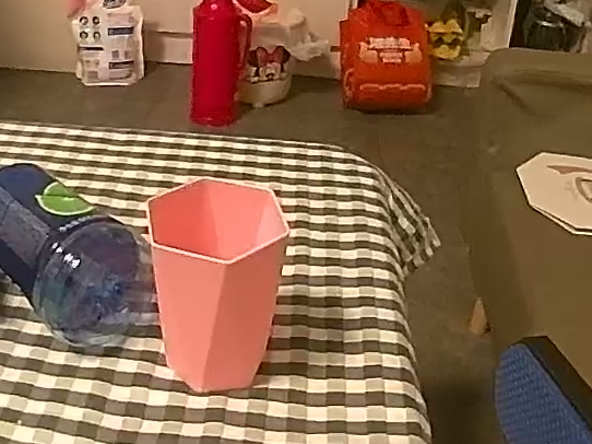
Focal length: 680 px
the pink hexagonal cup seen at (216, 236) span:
0.106 m
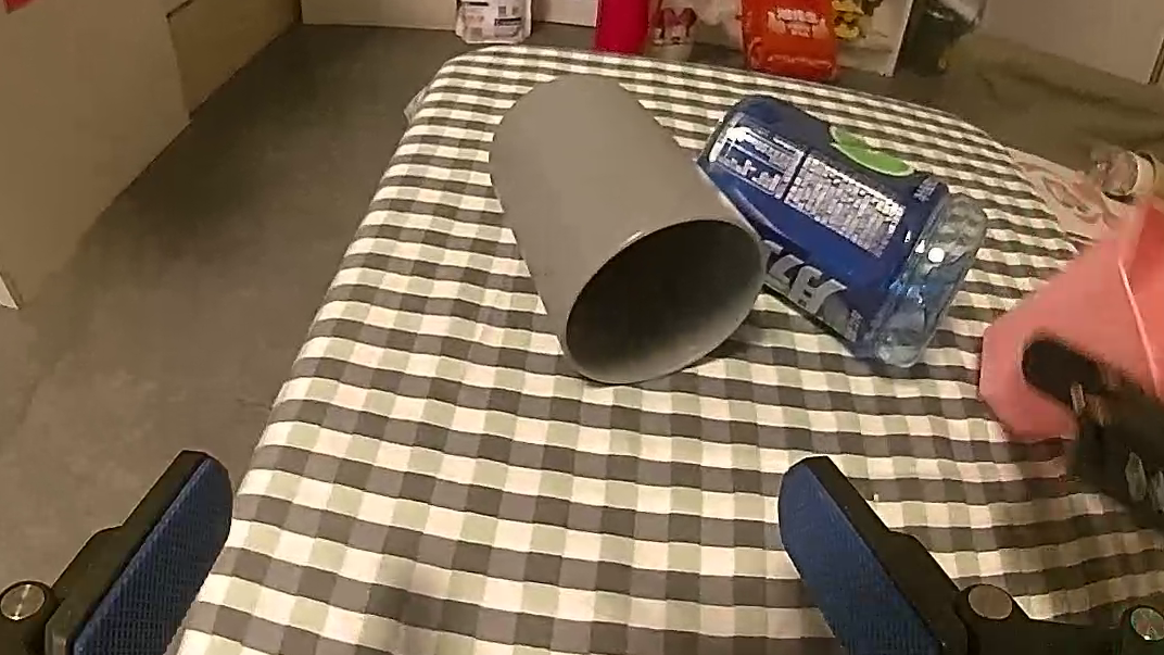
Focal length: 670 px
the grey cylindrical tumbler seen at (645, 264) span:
0.114 m
